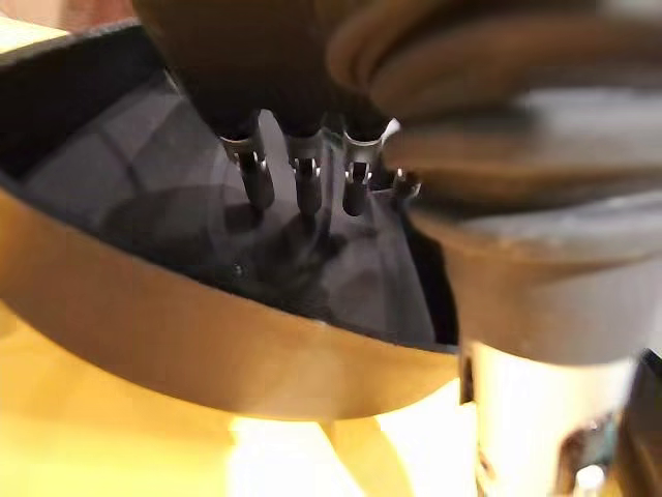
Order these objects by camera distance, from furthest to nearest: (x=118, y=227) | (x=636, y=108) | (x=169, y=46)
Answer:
(x=118, y=227) → (x=169, y=46) → (x=636, y=108)

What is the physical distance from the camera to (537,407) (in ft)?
0.170

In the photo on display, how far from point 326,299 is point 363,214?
7.2cm

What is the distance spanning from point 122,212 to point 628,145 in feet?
0.464

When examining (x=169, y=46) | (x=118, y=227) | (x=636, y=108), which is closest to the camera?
(x=636, y=108)

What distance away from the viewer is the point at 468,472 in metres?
0.108

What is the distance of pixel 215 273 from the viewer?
0.113 metres

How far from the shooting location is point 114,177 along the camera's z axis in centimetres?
12.6

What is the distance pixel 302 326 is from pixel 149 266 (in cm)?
3.5

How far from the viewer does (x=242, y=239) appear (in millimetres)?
132

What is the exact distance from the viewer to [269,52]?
0.197ft

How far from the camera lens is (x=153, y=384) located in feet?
0.266

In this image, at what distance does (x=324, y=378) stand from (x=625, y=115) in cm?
7.8

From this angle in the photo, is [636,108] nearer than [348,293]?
Yes

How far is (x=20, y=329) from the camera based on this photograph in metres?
0.080

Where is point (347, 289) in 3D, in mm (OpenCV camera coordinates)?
(4, 13, 135)

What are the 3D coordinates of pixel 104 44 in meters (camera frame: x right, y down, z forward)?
(-0.098, -0.091, 0.131)

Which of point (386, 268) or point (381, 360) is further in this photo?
point (386, 268)

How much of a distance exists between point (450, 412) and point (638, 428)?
11.0 centimetres

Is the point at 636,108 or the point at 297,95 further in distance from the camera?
the point at 297,95

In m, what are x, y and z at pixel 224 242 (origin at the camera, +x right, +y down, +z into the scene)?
(-0.046, -0.007, 0.127)

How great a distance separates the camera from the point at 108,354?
0.079 meters

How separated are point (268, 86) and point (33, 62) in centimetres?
9.5
